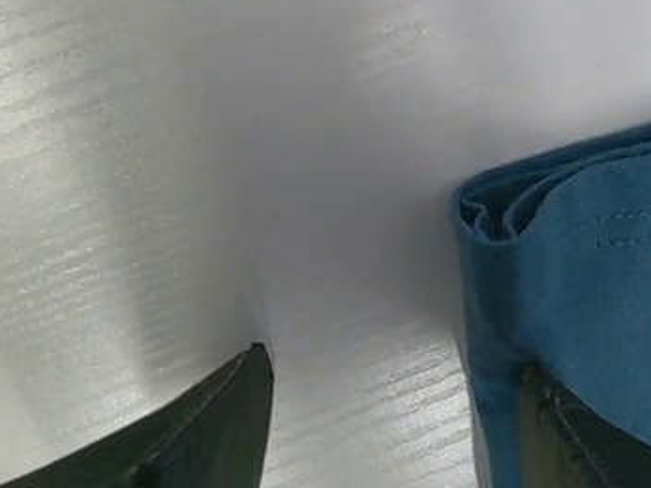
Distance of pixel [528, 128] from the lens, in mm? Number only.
143
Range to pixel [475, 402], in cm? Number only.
15.9
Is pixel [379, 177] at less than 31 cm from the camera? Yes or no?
Yes.
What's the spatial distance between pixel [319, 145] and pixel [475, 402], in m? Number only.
0.066
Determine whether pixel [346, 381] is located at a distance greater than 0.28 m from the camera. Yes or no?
No.
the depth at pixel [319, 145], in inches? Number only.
5.6
